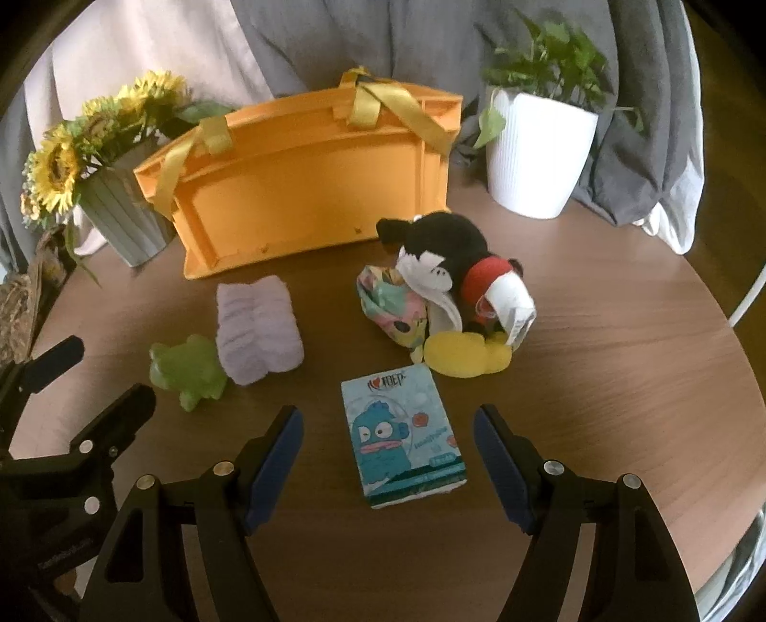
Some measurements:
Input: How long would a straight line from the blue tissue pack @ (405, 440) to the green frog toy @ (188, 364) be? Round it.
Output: 15 cm.
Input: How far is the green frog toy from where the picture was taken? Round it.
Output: 17 cm.
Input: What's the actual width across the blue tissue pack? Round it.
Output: 5 cm.
